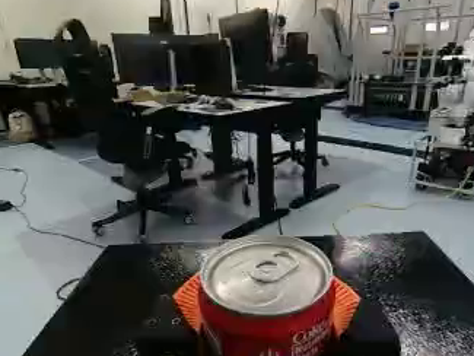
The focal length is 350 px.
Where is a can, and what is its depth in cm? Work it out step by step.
Pixel: (264, 288)
Edges: (209, 353), (321, 353)
Span in the image = 321 - 209 = 112 px
Actual span ≈ 4.6 cm
Distance from the camera = focal length · actual span / span in the image = 350 · 4.6 / 112 = 14.4 cm
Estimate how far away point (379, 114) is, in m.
5.68
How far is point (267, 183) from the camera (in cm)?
232.4
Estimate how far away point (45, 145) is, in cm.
473.2
